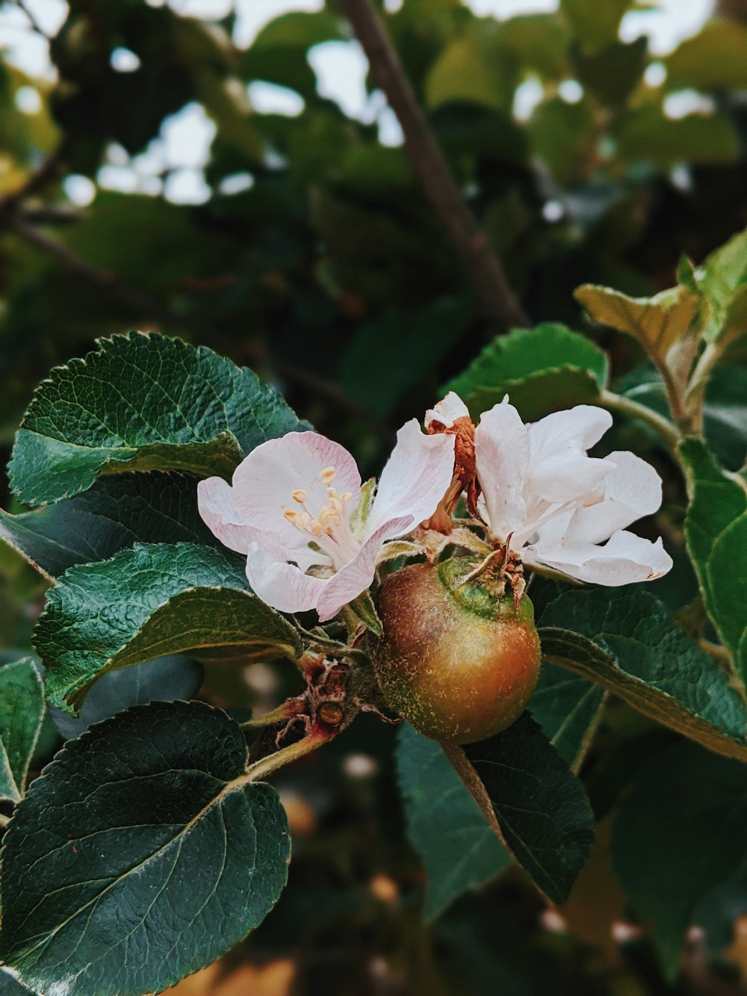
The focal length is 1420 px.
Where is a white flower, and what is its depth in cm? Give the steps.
Position in the image: (319, 513)
Endpoints: (227, 545), (453, 469)
Apparent size = sqrt((453 - 227)^2 + (545 - 469)^2) = 238 px
True size ≈ 4.1 cm
Depth = focal length * true size / apparent size = 1420 * 4.1 / 238 = 24.5 cm
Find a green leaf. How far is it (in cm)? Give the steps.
Position in the image: (140, 416)
Endpoints: (15, 442), (276, 392)
Apparent size = sqrt((276 - 15)^2 + (442 - 392)^2) = 266 px
True size ≈ 4.8 cm
Depth = focal length * true size / apparent size = 1420 * 4.8 / 266 = 25.6 cm
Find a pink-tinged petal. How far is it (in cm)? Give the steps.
Position in the image: (502, 467)
Endpoints: (501, 401), (505, 538)
Apparent size = sqrt((505 - 501)^2 + (538 - 401)^2) = 137 px
True size ≈ 2.3 cm
Depth = focal length * true size / apparent size = 1420 * 2.3 / 137 = 23.8 cm
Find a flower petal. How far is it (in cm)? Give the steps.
Position in the image: (609, 560)
Endpoints: (527, 558), (671, 560)
Apparent size = sqrt((671 - 527)^2 + (560 - 558)^2) = 144 px
True size ≈ 2.5 cm
Depth = focal length * true size / apparent size = 1420 * 2.5 / 144 = 24.7 cm
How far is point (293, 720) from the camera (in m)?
0.252
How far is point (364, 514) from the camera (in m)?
0.254
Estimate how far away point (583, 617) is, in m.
0.264
